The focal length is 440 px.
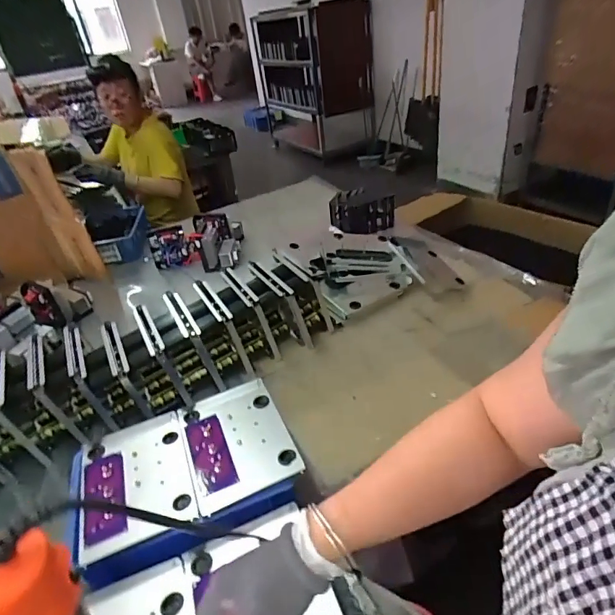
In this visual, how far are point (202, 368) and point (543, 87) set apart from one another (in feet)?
8.051

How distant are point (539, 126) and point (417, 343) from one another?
6.942ft

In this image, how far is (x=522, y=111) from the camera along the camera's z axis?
94.32 inches

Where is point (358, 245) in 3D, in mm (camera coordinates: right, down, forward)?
(130, -157, 1111)

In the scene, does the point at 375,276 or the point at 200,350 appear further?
the point at 375,276

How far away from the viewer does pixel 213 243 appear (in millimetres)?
1223

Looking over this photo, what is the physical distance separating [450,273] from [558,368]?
864mm

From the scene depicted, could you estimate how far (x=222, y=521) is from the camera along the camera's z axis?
0.558 metres

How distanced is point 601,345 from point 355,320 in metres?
0.778

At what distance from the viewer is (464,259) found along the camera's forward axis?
115.8cm

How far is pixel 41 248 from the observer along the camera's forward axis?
124.1 cm

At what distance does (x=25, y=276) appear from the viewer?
1.247m

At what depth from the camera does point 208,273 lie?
1.280m

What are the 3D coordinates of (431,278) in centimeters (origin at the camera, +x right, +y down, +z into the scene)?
(30.4, -7.2, 107.1)

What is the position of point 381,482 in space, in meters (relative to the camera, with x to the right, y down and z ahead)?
(0.065, 0.153, 0.382)

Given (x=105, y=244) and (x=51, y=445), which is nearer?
(x=51, y=445)

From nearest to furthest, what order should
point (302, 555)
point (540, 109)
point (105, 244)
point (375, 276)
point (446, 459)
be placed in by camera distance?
point (302, 555) → point (446, 459) → point (375, 276) → point (105, 244) → point (540, 109)

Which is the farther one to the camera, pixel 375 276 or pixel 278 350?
pixel 375 276

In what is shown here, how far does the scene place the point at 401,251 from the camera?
43.49 inches

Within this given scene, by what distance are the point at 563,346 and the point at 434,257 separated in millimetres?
914

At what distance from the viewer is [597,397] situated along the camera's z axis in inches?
9.16

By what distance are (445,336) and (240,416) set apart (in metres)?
0.497

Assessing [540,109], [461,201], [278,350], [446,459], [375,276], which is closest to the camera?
[446,459]
